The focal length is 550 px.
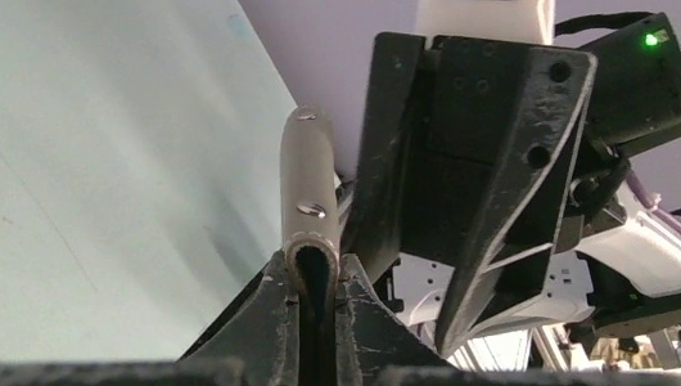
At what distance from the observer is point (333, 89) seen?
32.60 inches

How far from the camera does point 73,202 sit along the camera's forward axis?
1.550 feet

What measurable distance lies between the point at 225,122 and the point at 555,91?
51.4 centimetres

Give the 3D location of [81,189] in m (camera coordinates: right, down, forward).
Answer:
(-0.229, -0.003, 0.482)

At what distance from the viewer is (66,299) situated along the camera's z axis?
440 millimetres

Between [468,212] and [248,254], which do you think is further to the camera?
[248,254]

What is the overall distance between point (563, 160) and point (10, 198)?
408mm

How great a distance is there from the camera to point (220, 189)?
623 millimetres

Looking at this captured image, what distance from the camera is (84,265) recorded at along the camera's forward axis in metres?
0.461

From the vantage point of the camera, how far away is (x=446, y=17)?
244 millimetres

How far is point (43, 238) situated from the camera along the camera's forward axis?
0.440 m

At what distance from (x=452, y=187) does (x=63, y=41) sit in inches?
17.20

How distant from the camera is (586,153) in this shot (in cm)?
31.6

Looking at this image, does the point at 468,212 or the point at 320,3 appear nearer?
the point at 468,212

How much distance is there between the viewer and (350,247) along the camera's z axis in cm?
20.4

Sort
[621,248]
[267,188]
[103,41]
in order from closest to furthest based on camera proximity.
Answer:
[621,248] → [103,41] → [267,188]

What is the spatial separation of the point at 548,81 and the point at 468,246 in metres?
0.070

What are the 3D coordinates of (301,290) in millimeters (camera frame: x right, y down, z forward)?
(-8, 20, 113)

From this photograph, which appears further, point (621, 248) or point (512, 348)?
point (512, 348)

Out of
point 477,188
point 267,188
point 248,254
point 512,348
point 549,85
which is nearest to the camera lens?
point 549,85

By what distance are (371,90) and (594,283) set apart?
15.55 inches

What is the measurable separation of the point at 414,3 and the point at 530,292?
588 mm

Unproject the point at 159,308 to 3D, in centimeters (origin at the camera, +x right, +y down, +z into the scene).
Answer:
(-16.8, 10.7, 50.9)
